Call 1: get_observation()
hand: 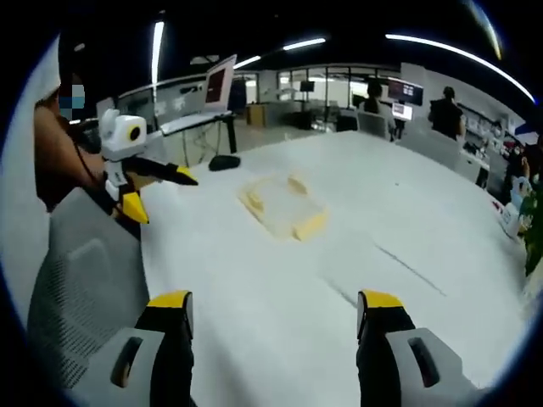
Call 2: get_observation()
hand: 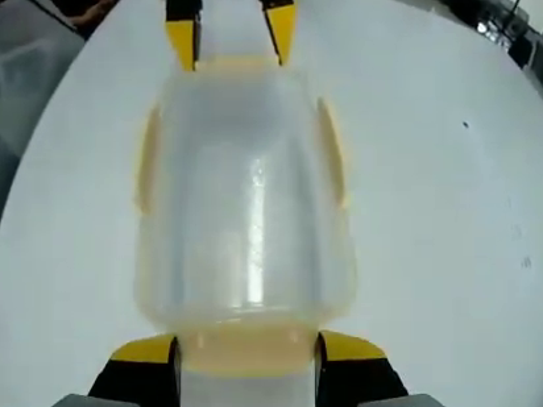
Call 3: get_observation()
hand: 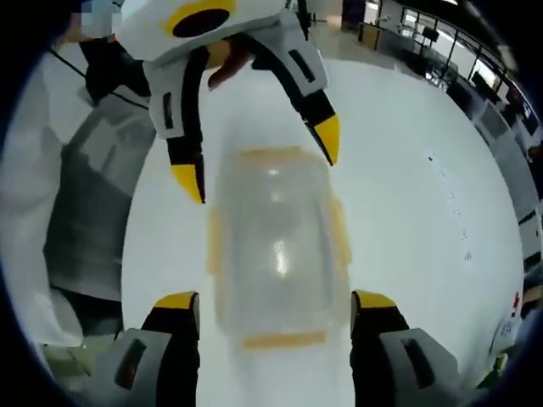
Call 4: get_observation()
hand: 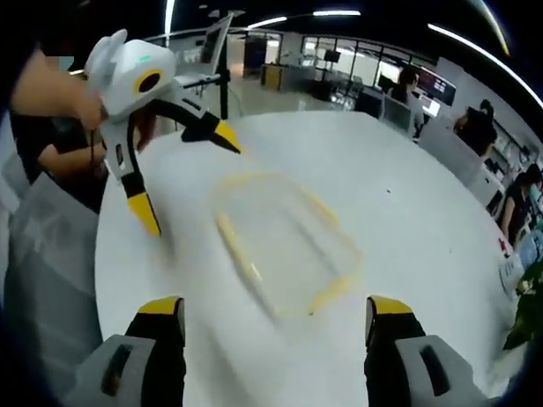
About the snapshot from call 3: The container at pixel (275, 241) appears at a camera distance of 214 millimetres.
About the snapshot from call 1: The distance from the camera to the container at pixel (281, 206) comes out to 343 millimetres.
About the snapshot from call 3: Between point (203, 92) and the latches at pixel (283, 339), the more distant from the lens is point (203, 92).
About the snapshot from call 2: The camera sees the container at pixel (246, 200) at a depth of 208 millimetres.
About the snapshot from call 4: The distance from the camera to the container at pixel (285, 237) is 264 millimetres.
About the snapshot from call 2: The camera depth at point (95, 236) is 202 millimetres.
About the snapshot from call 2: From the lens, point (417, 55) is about 403 millimetres away.
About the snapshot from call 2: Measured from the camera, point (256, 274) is 181 millimetres away.
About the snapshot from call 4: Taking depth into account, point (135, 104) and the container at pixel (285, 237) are 251 millimetres apart.
